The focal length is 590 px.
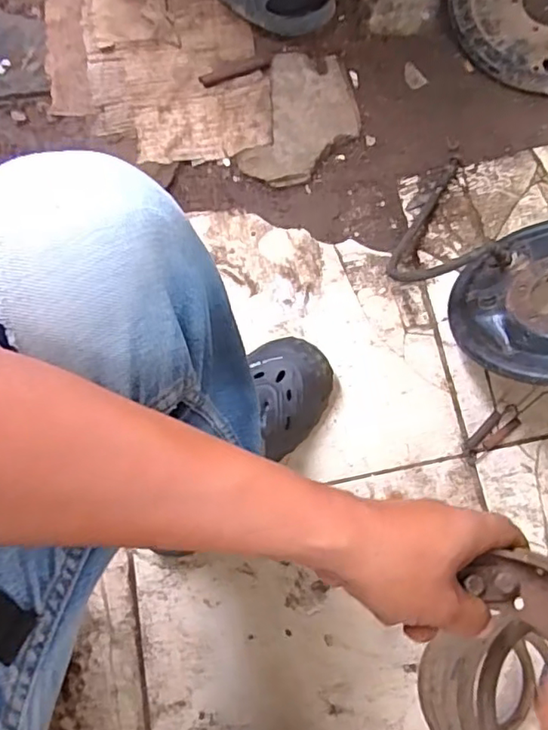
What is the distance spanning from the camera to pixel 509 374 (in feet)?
1.879

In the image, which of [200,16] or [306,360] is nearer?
[306,360]

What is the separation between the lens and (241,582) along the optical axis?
0.662 meters

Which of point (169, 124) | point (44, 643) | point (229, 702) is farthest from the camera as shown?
point (169, 124)

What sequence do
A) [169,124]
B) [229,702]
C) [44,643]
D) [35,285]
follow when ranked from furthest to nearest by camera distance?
[169,124]
[229,702]
[44,643]
[35,285]

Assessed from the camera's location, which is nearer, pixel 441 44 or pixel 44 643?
pixel 44 643

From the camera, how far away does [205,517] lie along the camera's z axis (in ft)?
0.870

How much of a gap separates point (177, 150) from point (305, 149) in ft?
0.583

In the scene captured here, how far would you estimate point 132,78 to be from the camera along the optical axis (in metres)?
0.870

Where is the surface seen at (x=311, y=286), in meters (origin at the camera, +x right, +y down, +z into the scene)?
(0.051, -0.102, 0.765)

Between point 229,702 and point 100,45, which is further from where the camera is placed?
point 100,45

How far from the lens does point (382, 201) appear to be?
0.801 meters

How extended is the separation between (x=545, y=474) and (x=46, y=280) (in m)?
0.589

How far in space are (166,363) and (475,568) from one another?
0.702 ft

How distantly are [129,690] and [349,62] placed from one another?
34.49 inches

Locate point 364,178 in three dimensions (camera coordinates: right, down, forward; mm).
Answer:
(129, -261, 816)

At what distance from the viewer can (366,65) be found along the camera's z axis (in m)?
0.877

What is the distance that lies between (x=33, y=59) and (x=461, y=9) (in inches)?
24.42

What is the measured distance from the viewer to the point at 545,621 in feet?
1.077

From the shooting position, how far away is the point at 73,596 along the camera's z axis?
1.087 ft

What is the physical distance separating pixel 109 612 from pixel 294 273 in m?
0.456

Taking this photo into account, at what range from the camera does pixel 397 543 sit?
0.948ft

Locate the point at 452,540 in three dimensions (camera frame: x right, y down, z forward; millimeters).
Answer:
(95, 93, 300)
